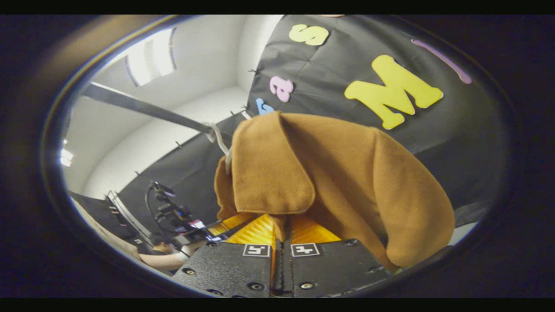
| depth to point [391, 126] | 15 in |
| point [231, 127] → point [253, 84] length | 22 in |
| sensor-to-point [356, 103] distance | 19 in |
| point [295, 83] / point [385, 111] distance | 20 in |
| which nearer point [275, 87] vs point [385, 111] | Point [385, 111] |
